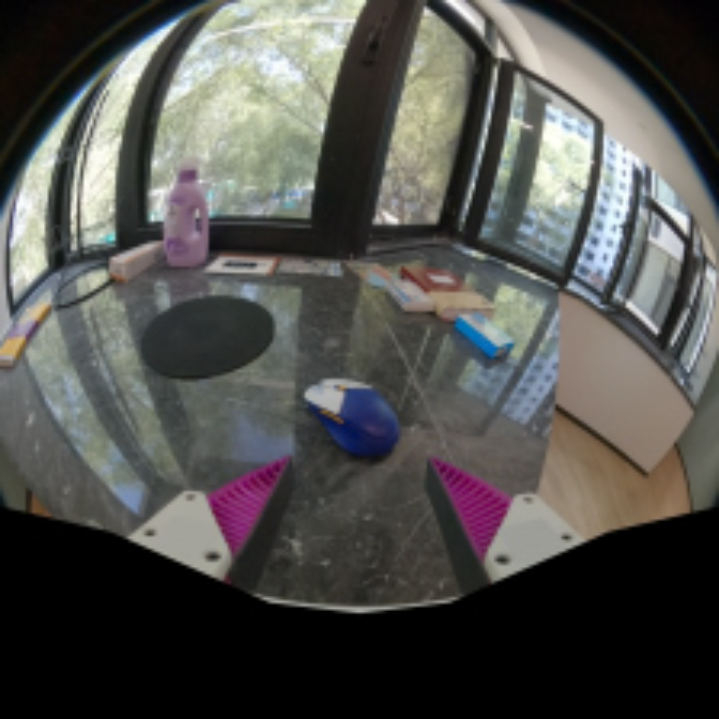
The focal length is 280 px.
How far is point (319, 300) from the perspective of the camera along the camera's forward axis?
50.4cm

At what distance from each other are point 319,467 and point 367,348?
20.8 cm

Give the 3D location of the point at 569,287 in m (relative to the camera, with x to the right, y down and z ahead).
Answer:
(1.297, -0.441, 1.328)

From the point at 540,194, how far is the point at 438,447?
1329 millimetres

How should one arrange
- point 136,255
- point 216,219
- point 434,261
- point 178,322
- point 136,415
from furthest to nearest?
point 434,261 → point 216,219 → point 136,255 → point 178,322 → point 136,415

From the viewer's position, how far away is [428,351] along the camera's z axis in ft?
1.431

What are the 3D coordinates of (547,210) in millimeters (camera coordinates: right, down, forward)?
(901, -714, 974)

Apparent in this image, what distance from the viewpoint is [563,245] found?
1.056 m

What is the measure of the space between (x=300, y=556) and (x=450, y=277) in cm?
66.7

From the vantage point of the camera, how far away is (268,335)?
1.289 ft

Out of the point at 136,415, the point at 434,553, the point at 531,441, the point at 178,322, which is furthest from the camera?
the point at 178,322

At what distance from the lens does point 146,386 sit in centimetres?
26.7

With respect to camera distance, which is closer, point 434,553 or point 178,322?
point 434,553

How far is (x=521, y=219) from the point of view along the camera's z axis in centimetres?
104.4

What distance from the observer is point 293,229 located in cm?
63.2

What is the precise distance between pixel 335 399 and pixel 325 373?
0.082 meters

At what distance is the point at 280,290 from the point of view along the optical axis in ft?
1.679

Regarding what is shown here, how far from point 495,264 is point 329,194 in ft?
2.885

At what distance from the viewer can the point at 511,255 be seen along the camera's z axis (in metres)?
1.127

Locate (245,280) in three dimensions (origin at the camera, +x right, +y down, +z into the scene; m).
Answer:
(-0.233, -0.158, 0.523)

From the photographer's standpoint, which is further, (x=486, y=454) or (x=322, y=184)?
(x=322, y=184)

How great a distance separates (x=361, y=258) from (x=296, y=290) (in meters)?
0.281

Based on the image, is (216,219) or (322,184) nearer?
(322,184)
